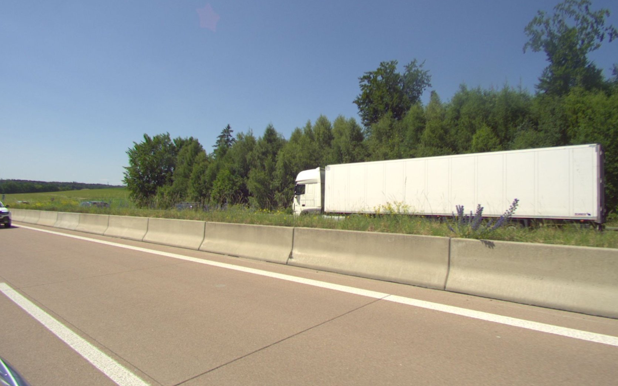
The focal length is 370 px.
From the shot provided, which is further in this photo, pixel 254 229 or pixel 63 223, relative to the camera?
pixel 63 223

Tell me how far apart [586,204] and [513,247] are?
12.0m

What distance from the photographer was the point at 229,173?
60466 mm

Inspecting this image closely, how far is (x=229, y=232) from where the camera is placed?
9.76m

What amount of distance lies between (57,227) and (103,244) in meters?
9.06

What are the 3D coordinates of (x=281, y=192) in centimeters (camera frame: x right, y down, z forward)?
(-391, -12, 5288)

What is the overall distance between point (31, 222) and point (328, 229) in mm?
22966

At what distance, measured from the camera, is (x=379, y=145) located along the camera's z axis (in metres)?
44.4

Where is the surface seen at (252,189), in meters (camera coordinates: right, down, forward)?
(-7.88, -0.42, 51.18)

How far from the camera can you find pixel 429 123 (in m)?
39.3

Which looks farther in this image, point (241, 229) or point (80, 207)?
point (80, 207)

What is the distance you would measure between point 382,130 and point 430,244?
40061 mm

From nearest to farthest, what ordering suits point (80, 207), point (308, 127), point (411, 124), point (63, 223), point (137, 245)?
point (137, 245)
point (63, 223)
point (80, 207)
point (411, 124)
point (308, 127)

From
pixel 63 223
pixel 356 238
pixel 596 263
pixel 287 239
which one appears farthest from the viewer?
pixel 63 223

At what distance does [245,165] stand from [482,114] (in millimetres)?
37224

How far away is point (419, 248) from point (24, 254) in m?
10.5

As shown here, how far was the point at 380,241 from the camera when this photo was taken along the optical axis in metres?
6.82

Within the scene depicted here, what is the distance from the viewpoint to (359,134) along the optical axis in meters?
46.1

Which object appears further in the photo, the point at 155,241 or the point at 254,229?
the point at 155,241

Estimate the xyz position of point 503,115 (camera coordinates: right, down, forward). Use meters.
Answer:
(19.66, -7.66, 37.62)

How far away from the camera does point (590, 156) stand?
1449 centimetres

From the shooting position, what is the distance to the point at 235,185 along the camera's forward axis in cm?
5978

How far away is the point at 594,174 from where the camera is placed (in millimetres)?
14379
